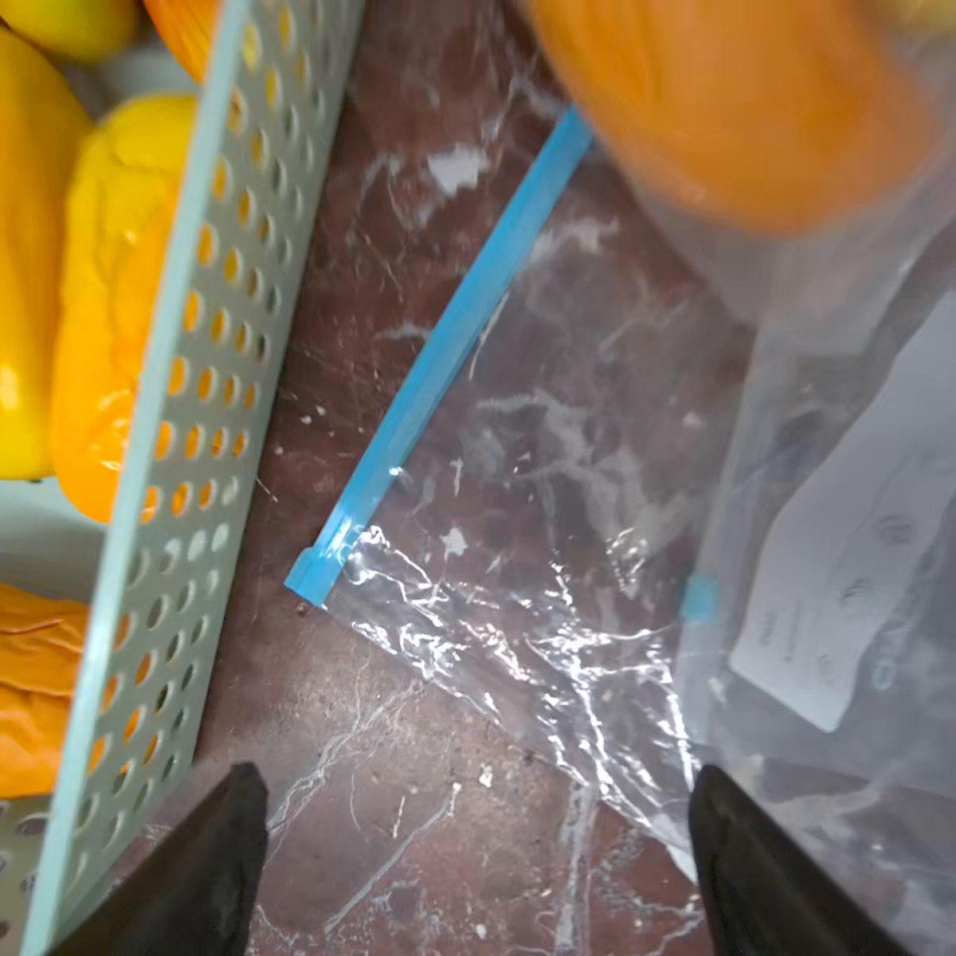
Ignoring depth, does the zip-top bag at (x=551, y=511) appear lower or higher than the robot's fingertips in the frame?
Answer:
higher
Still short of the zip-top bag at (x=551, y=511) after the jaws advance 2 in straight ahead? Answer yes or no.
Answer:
yes
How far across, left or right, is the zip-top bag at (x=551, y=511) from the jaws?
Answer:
right 1.1 in
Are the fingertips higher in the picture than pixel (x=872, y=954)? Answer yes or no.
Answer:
yes
